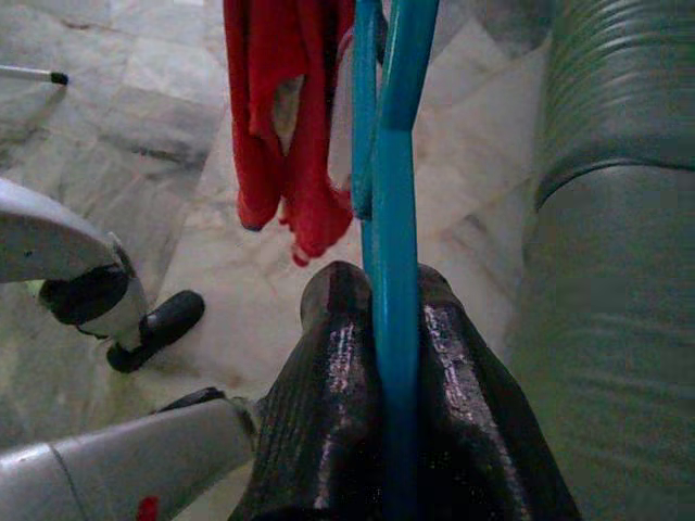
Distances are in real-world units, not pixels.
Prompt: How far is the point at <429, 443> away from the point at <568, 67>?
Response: 56.0 cm

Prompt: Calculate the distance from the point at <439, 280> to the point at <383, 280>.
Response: 1.3 cm

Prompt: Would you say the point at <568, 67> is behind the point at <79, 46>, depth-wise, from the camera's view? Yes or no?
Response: no

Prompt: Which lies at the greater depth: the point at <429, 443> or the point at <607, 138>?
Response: the point at <607, 138>

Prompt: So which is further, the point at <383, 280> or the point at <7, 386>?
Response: the point at <7, 386>

